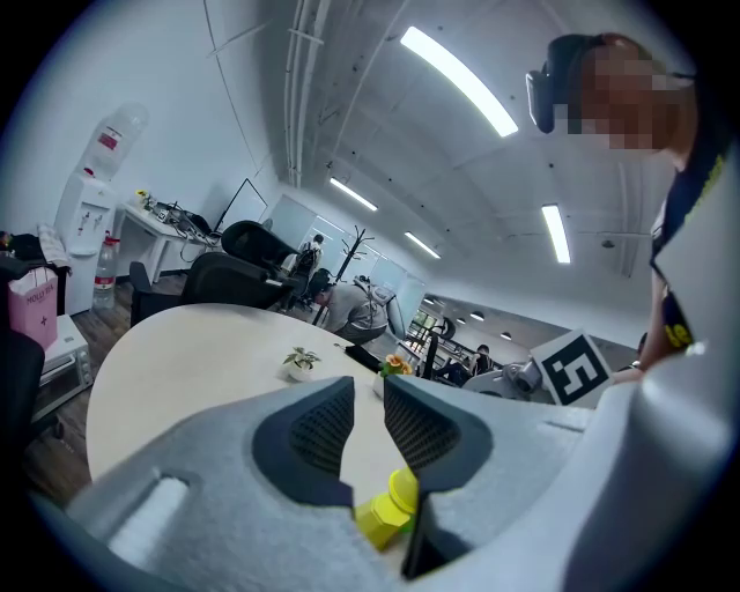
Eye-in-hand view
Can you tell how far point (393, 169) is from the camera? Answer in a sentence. Its depth is about 3.40 m.
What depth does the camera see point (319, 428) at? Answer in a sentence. Point (319, 428) sits about 0.07 m away.
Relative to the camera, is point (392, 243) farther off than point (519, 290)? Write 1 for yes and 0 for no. 1
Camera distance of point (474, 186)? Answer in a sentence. I'd say 2.72 m.
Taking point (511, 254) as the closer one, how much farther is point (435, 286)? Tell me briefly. Something like 1.85 m.
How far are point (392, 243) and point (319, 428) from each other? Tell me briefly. Roughly 5.39 m.
